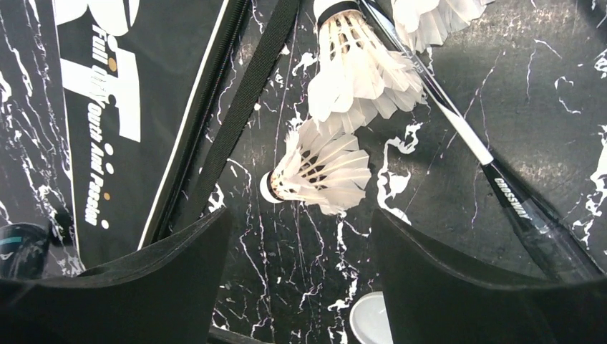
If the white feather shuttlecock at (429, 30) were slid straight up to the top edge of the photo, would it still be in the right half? yes
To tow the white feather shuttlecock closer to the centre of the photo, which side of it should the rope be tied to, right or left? left
